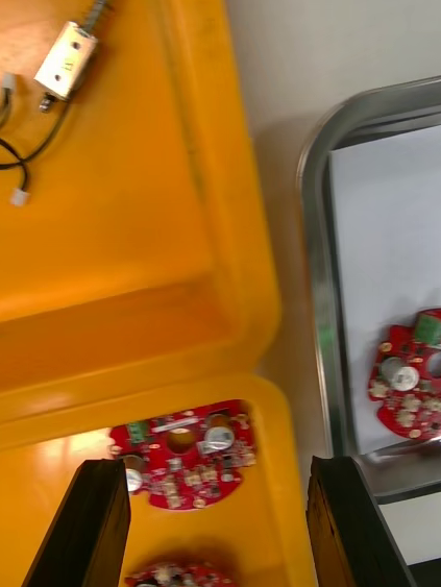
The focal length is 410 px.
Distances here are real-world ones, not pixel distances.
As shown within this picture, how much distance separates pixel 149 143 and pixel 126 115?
0.054ft

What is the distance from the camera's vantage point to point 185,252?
225mm

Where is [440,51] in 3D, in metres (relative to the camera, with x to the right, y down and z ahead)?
(0.109, -0.120, 0.196)

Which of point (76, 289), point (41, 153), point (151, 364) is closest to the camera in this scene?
point (151, 364)

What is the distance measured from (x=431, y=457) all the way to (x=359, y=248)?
16.8cm

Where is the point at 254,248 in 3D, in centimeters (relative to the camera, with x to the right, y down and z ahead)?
(1.3, -1.7, 15.8)

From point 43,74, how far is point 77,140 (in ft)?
0.109

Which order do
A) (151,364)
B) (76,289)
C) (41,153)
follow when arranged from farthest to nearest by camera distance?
(76,289) → (41,153) → (151,364)

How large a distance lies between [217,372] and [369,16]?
0.181 meters

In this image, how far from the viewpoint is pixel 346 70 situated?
0.641ft

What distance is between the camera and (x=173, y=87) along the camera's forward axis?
190 millimetres

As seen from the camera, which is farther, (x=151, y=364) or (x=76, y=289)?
(x=76, y=289)

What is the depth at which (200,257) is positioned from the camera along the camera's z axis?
22.7cm

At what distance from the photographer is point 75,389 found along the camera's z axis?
178 mm

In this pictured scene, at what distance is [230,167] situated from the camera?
144 mm

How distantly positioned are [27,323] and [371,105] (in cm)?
20.7

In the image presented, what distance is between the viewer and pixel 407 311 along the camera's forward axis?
9.93 inches

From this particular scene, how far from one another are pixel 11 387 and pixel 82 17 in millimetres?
165

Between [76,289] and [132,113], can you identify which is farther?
[76,289]

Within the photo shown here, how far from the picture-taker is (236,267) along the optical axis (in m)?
0.160

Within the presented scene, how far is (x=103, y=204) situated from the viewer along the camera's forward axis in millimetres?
210

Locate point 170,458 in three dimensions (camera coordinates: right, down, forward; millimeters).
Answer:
(-33, 107, 271)

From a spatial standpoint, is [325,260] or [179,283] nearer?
[325,260]
